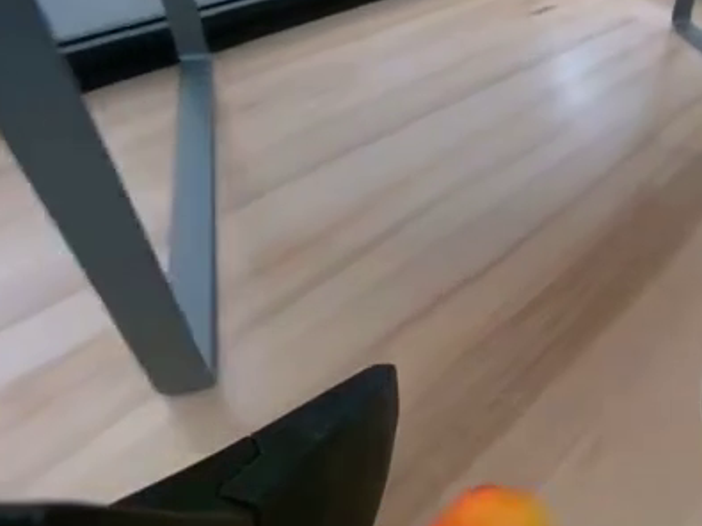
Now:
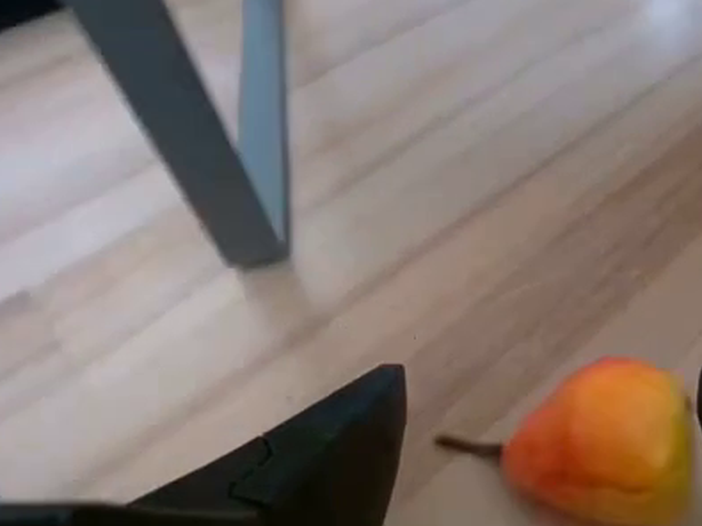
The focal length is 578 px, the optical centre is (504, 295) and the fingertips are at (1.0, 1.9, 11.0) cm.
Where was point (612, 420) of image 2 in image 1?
out of view
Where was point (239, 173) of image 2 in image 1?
[168, 299]
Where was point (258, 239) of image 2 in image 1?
[187, 365]
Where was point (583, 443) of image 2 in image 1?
out of view
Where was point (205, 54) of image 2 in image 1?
[136, 177]
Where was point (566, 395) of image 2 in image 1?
[449, 519]
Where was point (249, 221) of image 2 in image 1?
[178, 348]
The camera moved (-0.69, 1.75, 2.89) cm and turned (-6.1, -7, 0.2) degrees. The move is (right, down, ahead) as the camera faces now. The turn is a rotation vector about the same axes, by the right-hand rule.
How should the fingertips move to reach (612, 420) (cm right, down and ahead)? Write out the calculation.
In image 1: out of view, so can't triangulate
Depth by eye ≈ 9.5 cm
Right of the camera = (x - centre x) · depth / focal length = (612 - 504) · 9.5 / 578 = 1.8 cm
Down from the camera = (y - centre y) · depth / focal length = (420 - 295) · 9.5 / 578 = 2.1 cm
From the fingertips = (right, down, depth) - fingertips = (1.8, 2.1, 9.5) - (1.0, 1.9, 11.0) = (0.8, 0.2, -1.5) cm
Between the fingers? yes
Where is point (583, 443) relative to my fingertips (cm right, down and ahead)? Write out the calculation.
In image 1: out of view, so can't triangulate
Depth by eye ≈ 9.7 cm
Right of the camera = (x - centre x) · depth / focal length = (583 - 504) · 9.7 / 578 = 1.3 cm
Down from the camera = (y - centre y) · depth / focal length = (443 - 295) · 9.7 / 578 = 2.5 cm
From the fingertips = (right, down, depth) - fingertips = (1.3, 2.5, 9.7) - (1.0, 1.9, 11.0) = (0.3, 0.6, -1.3) cm
Between the fingers? yes
